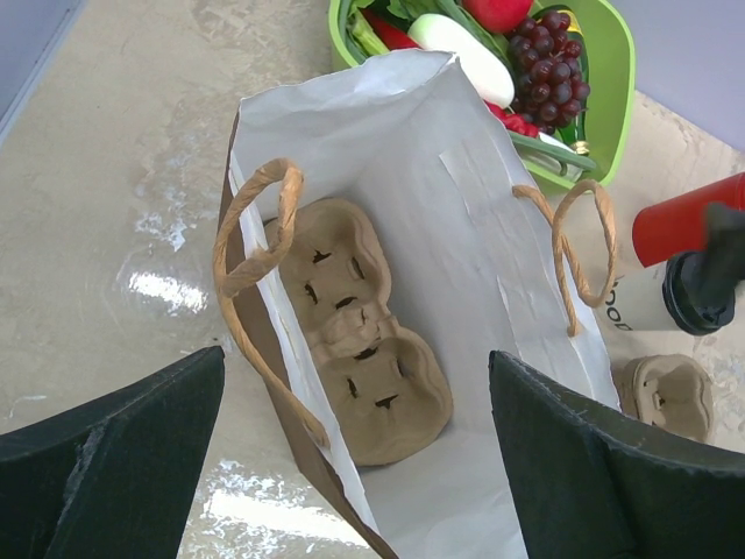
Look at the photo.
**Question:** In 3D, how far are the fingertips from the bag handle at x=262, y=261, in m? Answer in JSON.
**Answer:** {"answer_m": 0.059}

